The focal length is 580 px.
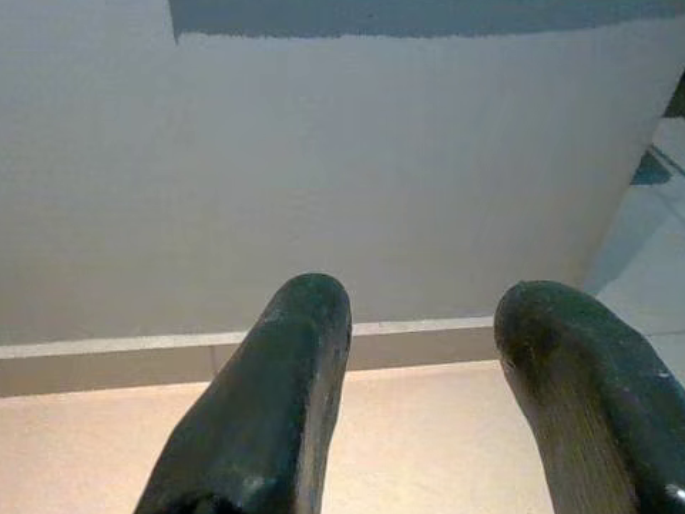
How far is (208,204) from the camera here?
0.715m

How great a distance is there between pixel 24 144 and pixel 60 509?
47.0 centimetres

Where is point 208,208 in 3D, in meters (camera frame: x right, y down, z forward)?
(-0.161, -0.058, 0.718)

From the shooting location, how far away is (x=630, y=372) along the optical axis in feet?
0.214

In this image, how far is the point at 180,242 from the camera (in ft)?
2.481

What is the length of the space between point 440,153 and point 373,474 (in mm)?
459

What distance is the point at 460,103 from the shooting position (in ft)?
2.114

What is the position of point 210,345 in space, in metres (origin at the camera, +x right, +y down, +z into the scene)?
(-0.196, 0.132, 0.884)

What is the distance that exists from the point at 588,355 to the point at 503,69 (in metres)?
0.606

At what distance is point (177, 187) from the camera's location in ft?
2.266

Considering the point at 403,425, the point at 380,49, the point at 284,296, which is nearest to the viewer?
the point at 284,296

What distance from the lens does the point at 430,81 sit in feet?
2.037

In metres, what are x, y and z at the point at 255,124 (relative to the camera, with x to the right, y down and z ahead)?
(-0.093, -0.143, 0.640)

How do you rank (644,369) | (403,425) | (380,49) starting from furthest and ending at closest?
(403,425) > (380,49) > (644,369)

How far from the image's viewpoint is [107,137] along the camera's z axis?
636 millimetres

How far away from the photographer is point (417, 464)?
83.6 cm

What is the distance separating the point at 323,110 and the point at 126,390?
546mm

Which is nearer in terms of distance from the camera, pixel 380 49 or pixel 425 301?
pixel 380 49

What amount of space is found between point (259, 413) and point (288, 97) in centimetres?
58.8

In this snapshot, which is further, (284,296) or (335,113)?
(335,113)

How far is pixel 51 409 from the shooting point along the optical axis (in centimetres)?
87.5
